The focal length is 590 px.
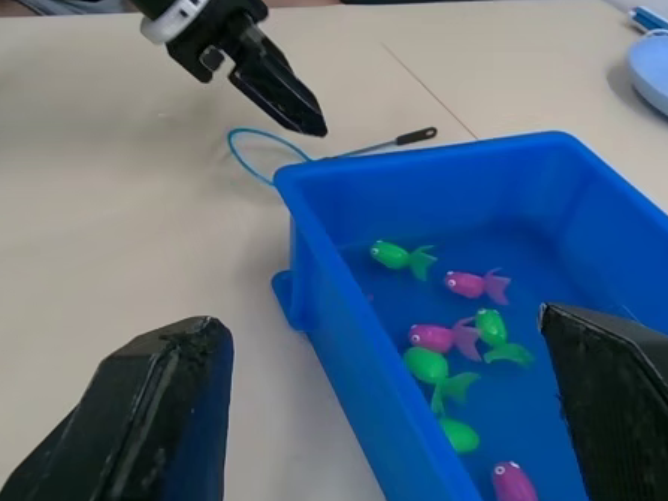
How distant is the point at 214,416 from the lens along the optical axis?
0.263 ft

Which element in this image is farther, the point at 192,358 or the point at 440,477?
the point at 440,477

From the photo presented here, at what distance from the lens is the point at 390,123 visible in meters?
0.485

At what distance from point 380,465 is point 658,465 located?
199 mm

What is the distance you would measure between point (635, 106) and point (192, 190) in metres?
0.443

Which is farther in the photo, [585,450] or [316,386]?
[316,386]

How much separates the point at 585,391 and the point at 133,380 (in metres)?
0.061

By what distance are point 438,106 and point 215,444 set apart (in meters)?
0.474

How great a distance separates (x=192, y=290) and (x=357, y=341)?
0.130 m

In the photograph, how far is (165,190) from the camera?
0.390 m

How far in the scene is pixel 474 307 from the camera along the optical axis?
1.056ft

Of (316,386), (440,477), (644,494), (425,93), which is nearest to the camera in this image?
(644,494)

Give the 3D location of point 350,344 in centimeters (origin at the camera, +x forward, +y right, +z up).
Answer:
(24.6, 0.7, -4.0)

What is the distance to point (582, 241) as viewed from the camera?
1.128 feet

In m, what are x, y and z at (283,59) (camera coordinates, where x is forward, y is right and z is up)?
(0.357, -0.030, 0.115)

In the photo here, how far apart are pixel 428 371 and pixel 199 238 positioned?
164mm

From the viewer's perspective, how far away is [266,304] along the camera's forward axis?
0.325 meters

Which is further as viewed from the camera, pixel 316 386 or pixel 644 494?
pixel 316 386

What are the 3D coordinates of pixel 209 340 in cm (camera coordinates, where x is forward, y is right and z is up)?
(8.3, -1.8, -1.3)

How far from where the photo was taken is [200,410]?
0.072 m

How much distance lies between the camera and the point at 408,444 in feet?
0.691

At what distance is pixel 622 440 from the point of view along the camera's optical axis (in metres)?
0.070

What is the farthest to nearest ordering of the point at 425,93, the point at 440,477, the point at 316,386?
the point at 425,93 > the point at 316,386 > the point at 440,477
